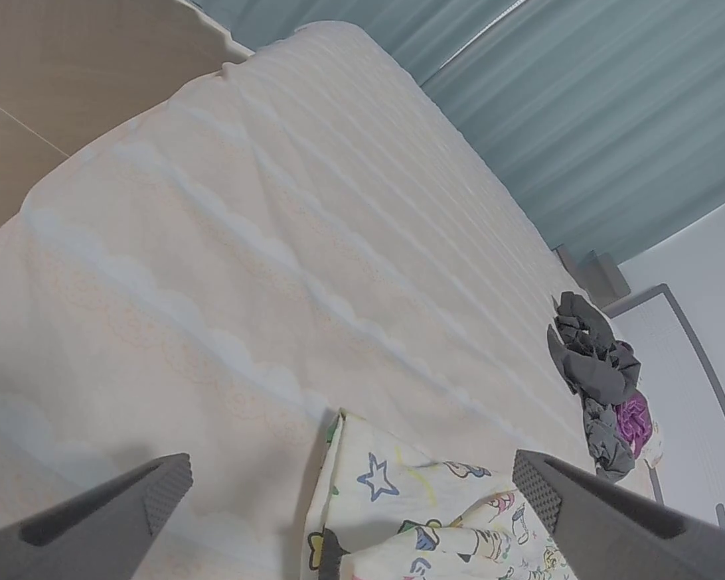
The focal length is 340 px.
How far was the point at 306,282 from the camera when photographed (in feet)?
0.74

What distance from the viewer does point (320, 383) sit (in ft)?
0.63

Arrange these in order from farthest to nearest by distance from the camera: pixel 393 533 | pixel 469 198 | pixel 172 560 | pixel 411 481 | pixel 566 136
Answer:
pixel 566 136 > pixel 469 198 > pixel 411 481 > pixel 393 533 > pixel 172 560

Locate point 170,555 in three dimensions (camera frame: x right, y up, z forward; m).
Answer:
(-0.067, -0.095, 0.093)

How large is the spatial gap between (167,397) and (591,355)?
791 millimetres

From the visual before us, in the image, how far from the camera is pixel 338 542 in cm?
13.7

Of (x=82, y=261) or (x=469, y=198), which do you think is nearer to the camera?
(x=82, y=261)

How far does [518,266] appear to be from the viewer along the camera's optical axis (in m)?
0.73

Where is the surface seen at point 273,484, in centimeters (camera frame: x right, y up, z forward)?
(-4.0, -8.8, 14.0)

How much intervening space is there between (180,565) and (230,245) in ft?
0.53

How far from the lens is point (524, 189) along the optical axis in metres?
1.61

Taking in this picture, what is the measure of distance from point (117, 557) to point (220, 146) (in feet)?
0.80

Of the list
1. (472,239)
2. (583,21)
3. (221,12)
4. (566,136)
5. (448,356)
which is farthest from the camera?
(566,136)

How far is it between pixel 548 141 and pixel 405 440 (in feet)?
5.43

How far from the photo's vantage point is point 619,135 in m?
1.32

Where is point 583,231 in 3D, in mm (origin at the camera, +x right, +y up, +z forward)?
(1272, 333, 1778)

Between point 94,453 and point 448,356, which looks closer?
point 94,453

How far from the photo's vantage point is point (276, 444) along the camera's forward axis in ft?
0.50

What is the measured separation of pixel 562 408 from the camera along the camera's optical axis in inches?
20.06

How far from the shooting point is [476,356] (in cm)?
35.3

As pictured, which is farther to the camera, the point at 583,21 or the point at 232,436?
the point at 583,21

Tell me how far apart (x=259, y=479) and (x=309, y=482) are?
0.03m

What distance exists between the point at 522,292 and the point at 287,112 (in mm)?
540
